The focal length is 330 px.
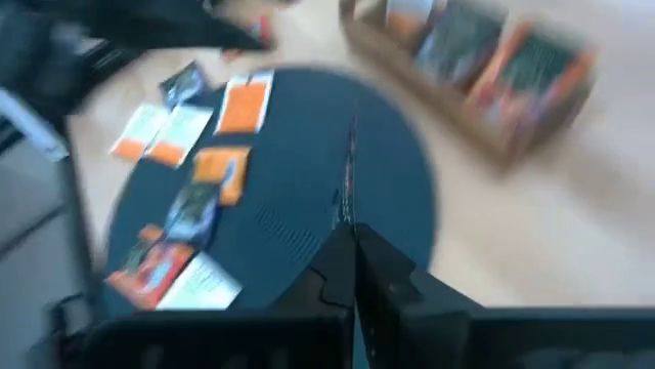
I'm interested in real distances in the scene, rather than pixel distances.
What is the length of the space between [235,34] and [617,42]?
1.171 ft

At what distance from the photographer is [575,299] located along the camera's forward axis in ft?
0.754

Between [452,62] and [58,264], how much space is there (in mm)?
501

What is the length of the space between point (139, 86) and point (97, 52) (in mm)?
132

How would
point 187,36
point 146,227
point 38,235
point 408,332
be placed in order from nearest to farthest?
point 408,332 < point 187,36 < point 146,227 < point 38,235

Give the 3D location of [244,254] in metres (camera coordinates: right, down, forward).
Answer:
(-0.082, 0.071, 0.327)

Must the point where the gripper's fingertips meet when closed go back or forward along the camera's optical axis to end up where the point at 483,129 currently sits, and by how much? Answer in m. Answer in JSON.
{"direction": "forward", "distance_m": 0.156}

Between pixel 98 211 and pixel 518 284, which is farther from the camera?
pixel 98 211

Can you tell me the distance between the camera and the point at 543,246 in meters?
0.251

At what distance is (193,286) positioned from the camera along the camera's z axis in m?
0.324

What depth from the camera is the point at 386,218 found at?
0.299 meters

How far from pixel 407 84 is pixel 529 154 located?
134 millimetres

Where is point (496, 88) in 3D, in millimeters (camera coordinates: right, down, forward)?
(141, -78, 272)

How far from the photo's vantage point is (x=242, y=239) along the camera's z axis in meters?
0.337

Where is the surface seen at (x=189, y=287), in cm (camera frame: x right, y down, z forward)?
(-13.5, 10.3, 32.5)

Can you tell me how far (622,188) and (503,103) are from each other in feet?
0.364

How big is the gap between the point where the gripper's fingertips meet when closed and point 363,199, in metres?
0.208

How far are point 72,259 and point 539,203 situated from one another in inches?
19.97

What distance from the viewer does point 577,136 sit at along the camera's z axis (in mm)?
283

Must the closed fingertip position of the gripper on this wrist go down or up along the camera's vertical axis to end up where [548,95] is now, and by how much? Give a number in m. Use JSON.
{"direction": "up", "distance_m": 0.084}

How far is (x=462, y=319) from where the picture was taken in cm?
4.5

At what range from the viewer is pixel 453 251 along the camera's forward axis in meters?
0.268

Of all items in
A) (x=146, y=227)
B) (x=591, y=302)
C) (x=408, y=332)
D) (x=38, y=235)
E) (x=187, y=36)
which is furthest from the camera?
(x=38, y=235)

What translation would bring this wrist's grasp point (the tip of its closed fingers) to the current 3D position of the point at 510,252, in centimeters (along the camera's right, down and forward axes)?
(13.2, 3.5, 14.7)

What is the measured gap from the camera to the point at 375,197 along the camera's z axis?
1.028ft

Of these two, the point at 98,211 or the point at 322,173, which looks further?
the point at 98,211

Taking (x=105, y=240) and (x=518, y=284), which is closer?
(x=518, y=284)
